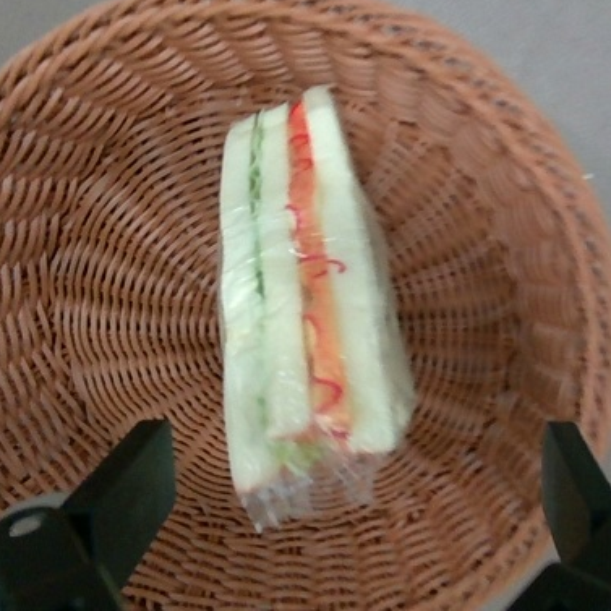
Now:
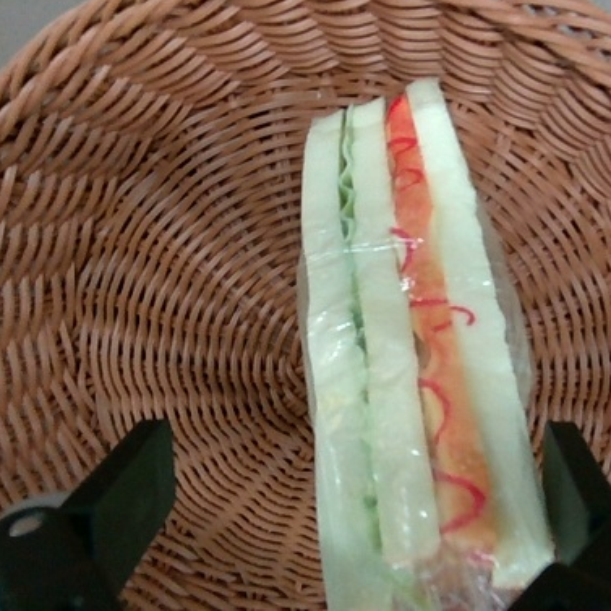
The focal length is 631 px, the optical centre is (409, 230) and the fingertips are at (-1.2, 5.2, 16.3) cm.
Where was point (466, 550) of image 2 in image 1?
[328, 426]
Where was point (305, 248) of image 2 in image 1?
[222, 224]
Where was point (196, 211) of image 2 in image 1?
[144, 203]
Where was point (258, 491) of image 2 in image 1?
[211, 435]
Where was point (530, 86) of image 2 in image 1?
[402, 88]
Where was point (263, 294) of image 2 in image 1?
[203, 268]
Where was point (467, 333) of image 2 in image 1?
[339, 278]
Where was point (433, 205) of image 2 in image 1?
[317, 184]
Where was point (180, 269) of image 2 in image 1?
[134, 252]
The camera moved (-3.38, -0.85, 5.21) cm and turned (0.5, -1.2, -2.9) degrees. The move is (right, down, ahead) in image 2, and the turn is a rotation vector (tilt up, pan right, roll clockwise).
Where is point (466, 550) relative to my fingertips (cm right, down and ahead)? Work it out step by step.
In image 1: (328, 426)
Lens distortion: small
With the camera's turn undone = (328, 426) rotated by (-0.5, 1.2, 2.9) degrees = (331, 428)
Parallax in x = 331 - 466 = -135 px
Pixels from centre = 331 - 409 = -78 px
Depth = (focal length · move right - pixels from centre · move ahead) / parallax = (631 · (-3.38) - (-78) · 5.21) / (-135) = (-2132.78 - (-406.38)) / (-135) = -1726.4 / (-135) = 12.8 cm
Right of the camera = (x - centre x) · depth / focal length = (466 - 409) · 12.8 / 631 = 1.2 cm
Down from the camera = (y - centre y) · depth / focal length = (550 - 230) · 12.8 / 631 = 6.5 cm
Offset = (right, down, depth) - fingertips = (1.2, 6.5, 12.8) - (-1.2, 5.2, 16.3) = (2.4, 1.3, -3.5) cm
Between the fingers? maybe
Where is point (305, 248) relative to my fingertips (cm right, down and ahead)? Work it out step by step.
In image 1: (222, 224)
Lens distortion: small
With the camera's turn undone = (222, 224) rotated by (-0.5, 1.2, 2.9) degrees = (237, 220)
Parallax in x = 237 - 305 = -68 px
Pixels from centre = 237 - 409 = -172 px
Depth = (focal length · move right - pixels from centre · move ahead) / parallax = (631 · (-3.38) - (-172) · 5.21) / (-68) = (-2132.78 - (-896.12)) / (-68) = -1236.66 / (-68) = 18.2 cm
Right of the camera = (x - centre x) · depth / focal length = (305 - 409) · 18.2 / 631 = -3.0 cm
Down from the camera = (y - centre y) · depth / focal length = (248 - 230) · 18.2 / 631 = 0.5 cm
Offset = (right, down, depth) - fingertips = (-3.0, 0.5, 18.2) - (-1.2, 5.2, 16.3) = (-1.8, -4.7, 1.9) cm
Between the fingers? no
